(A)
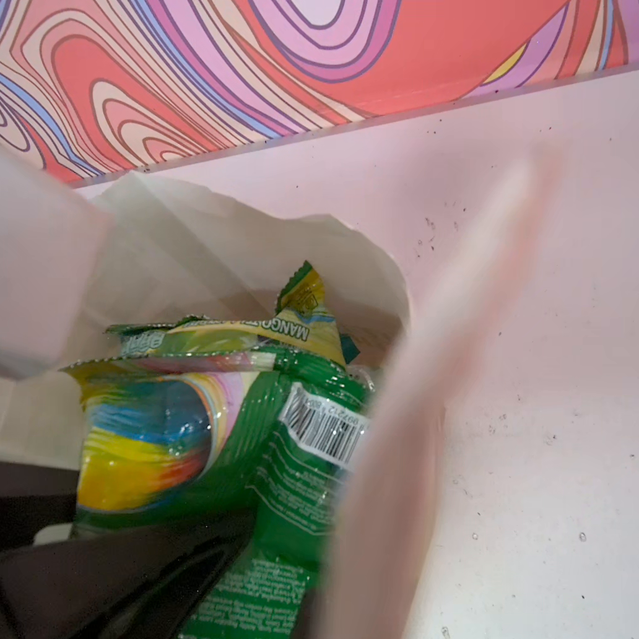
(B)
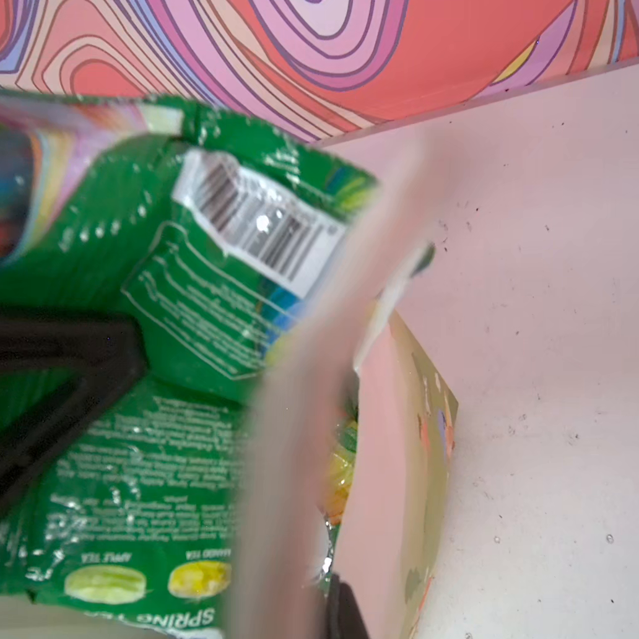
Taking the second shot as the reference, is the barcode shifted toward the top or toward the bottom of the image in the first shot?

Toward the bottom

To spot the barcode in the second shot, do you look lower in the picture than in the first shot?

No

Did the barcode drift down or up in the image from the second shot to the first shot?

Down

